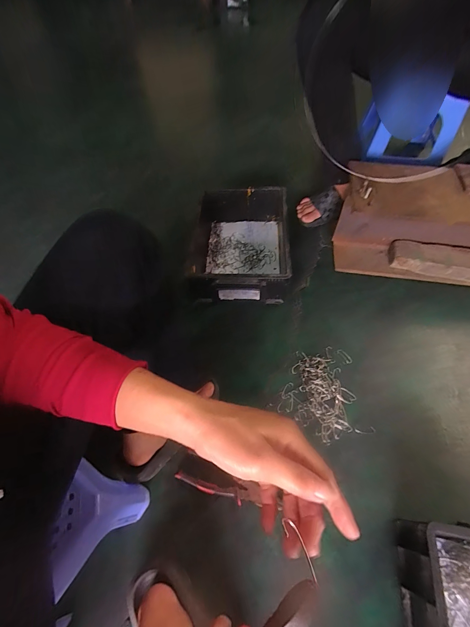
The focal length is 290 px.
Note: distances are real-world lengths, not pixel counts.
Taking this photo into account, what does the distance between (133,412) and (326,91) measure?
0.908 m

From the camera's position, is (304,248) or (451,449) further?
(304,248)

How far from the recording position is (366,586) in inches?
18.77

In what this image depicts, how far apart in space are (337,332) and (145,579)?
1.983ft

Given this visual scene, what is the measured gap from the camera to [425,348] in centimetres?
68.8

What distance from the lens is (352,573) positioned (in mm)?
489

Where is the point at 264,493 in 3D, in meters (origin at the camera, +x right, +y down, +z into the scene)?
(0.025, 0.151, 0.240)

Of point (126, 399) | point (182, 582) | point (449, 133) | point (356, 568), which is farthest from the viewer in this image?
point (449, 133)

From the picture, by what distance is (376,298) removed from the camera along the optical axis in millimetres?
777

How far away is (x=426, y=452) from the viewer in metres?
0.573

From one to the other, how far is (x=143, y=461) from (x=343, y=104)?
103.7 cm

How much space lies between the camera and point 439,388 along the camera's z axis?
2.063 feet

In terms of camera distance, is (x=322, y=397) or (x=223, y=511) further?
(x=322, y=397)

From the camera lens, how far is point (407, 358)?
2.229 feet

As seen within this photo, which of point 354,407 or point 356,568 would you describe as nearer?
point 356,568

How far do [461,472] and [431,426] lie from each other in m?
0.090

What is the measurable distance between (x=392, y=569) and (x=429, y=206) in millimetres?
717

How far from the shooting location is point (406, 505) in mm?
528

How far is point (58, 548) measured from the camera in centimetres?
38.4

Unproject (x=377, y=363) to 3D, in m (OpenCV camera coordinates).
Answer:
(0.338, 0.119, 0.677)

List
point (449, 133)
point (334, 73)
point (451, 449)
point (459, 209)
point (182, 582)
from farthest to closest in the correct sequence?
point (449, 133), point (334, 73), point (459, 209), point (451, 449), point (182, 582)

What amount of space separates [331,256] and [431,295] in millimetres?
282

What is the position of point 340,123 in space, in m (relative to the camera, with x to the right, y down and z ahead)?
(0.320, -0.577, 0.869)
